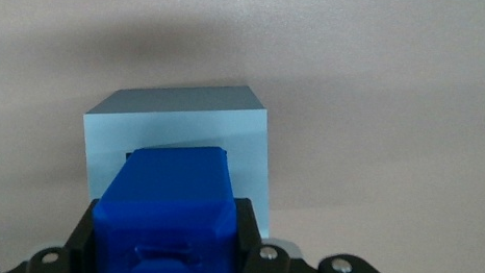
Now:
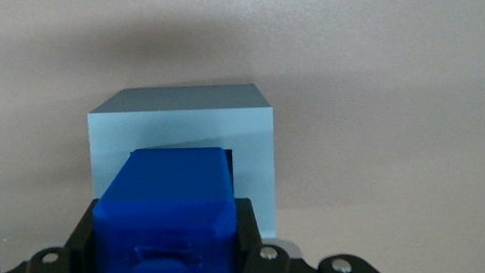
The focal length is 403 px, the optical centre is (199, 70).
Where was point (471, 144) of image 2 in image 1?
[460, 146]
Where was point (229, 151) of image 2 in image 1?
[224, 152]
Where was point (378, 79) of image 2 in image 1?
[370, 82]
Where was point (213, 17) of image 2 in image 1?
[209, 19]
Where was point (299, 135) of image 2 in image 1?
[292, 137]
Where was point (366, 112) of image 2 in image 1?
[358, 114]
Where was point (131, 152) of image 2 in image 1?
[128, 153]
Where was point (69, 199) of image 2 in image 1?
[63, 199]
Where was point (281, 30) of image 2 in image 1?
[275, 33]
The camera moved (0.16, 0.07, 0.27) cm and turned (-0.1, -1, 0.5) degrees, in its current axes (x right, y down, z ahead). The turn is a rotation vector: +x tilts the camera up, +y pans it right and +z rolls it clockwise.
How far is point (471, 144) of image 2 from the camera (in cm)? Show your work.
Same point in image 1: (460, 146)
Lens distortion: small
With the camera's turn undone = (460, 146) rotated by (0.1, 1, -0.5) degrees = (471, 144)
Parallax in x = 471 − 471 = 0 px, too small to triangulate
Estimated depth ≈ 27.6 cm
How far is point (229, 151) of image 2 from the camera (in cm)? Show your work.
Same point in image 1: (224, 152)
Lens distortion: small
With the camera's turn undone = (224, 152) rotated by (0.1, 1, -0.5) degrees = (232, 151)
Parallax in x = 232 − 229 = 3 px, too small to triangulate
Estimated depth ≈ 20.1 cm
